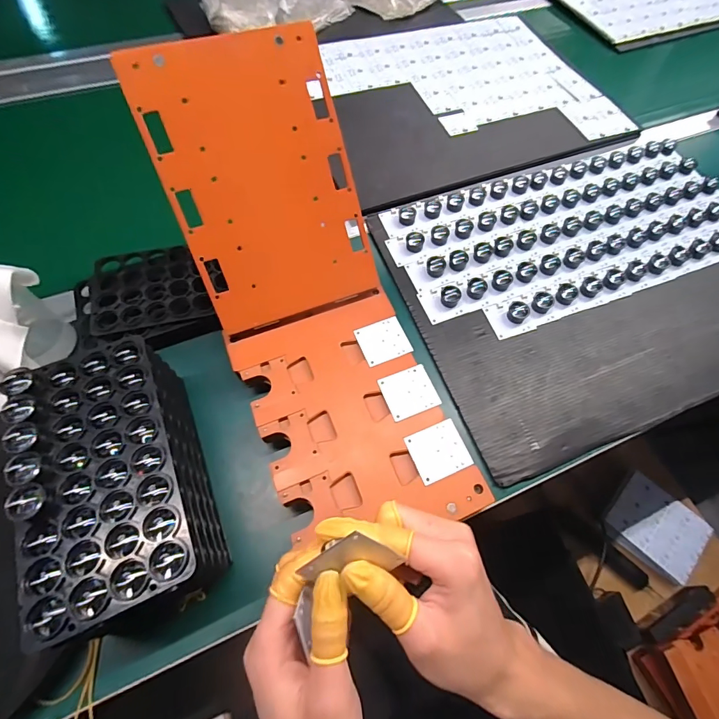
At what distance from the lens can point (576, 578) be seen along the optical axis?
683mm

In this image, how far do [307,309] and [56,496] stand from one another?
0.242 m

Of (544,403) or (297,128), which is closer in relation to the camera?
(297,128)

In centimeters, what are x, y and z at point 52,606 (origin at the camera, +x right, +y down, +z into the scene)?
(-18.6, 15.0, 26.5)

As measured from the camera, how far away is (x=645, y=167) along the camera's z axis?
540mm

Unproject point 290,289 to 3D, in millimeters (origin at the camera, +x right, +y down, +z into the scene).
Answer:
(-67, -69, 401)

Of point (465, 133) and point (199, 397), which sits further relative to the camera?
point (465, 133)

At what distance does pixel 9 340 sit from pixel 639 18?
1116mm

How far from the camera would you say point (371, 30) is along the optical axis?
71.4cm

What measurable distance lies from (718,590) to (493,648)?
86.9 cm

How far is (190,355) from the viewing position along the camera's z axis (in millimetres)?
429

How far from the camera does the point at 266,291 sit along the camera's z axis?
39.5 centimetres

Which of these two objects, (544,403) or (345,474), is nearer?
(345,474)

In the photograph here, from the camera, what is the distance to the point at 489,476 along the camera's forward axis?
0.376 meters

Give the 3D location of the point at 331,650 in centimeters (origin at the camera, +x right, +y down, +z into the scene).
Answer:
(-1.4, 15.4, 22.2)

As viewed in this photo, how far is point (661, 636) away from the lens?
2.434 feet

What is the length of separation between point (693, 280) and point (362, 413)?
1.423 feet

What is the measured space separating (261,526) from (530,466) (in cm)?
25.3

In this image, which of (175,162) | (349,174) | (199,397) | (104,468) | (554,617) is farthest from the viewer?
(554,617)

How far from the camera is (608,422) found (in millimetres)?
389

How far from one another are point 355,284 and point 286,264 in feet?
0.232

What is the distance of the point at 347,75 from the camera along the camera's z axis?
636 millimetres

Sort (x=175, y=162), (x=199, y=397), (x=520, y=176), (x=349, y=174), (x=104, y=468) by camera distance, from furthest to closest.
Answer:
(x=520, y=176) → (x=199, y=397) → (x=349, y=174) → (x=175, y=162) → (x=104, y=468)
